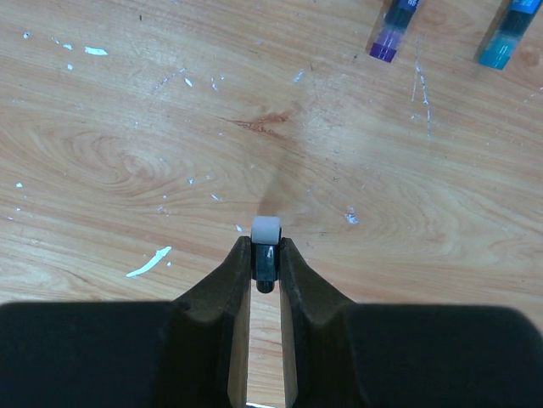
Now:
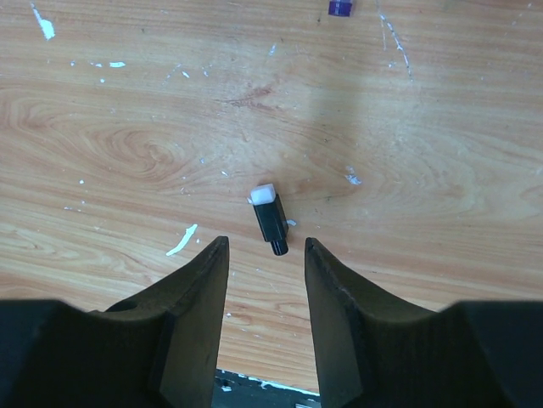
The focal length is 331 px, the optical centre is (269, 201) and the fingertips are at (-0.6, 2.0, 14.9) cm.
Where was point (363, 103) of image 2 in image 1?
[379, 148]
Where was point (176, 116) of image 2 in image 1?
[167, 127]
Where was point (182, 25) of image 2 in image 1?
[195, 24]
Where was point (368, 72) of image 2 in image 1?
[391, 119]
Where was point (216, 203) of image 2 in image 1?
[199, 227]
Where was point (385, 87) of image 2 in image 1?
[403, 137]
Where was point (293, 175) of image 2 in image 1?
[292, 208]
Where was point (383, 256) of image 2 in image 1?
[362, 289]
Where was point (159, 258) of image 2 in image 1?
[117, 279]
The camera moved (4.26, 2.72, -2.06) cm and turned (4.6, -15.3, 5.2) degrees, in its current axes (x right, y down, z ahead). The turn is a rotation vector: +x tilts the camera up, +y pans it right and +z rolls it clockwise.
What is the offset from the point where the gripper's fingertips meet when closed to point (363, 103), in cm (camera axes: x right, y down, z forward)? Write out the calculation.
In image 1: (379, 148)
Lens distortion: small
With the camera's turn undone = (379, 148) rotated by (-4.6, 15.3, -5.2) degrees = (482, 154)
Shift in x = 482 - 363 = 119 px
Pixels from centre = 482 - 269 = 213 px
Depth = (focal length * move right - pixels from centre * move ahead) / shift = (331 * 4.26 - 213 * (-2.06)) / 119 = (1410.06 - (-438.78)) / 119 = 1848.84 / 119 = 15.5 cm
Right of the camera = (x - centre x) * depth / focal length = (363 - 269) * 15.5 / 331 = 4.4 cm
Down from the camera = (y - centre y) * depth / focal length = (103 - 201) * 15.5 / 331 = -4.6 cm
Offset = (right, down, depth) - fingertips = (4.4, -4.6, 15.5) - (-0.6, 2.0, 14.9) = (5.0, -6.6, 0.6) cm
Would closing now pinch that exact spot? no
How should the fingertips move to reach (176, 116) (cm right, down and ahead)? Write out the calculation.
In image 1: (167, 127)
Lens distortion: small
With the camera's turn undone = (167, 127) rotated by (-4.6, 15.3, -5.2) degrees = (254, 162)
Shift in x = 254 - 176 = 78 px
Pixels from centre = 254 - 269 = -15 px
Depth = (focal length * move right - pixels from centre * move ahead) / shift = (331 * 4.26 - (-15) * (-2.06)) / 78 = (1410.06 - 30.9) / 78 = 1379.16 / 78 = 17.7 cm
Right of the camera = (x - centre x) * depth / focal length = (176 - 269) * 17.7 / 331 = -5.0 cm
Down from the camera = (y - centre y) * depth / focal length = (116 - 201) * 17.7 / 331 = -4.5 cm
Offset = (right, down, depth) - fingertips = (-5.0, -4.5, 17.7) - (-0.6, 2.0, 14.9) = (-4.4, -6.5, 2.8) cm
Would closing now pinch that exact spot? no
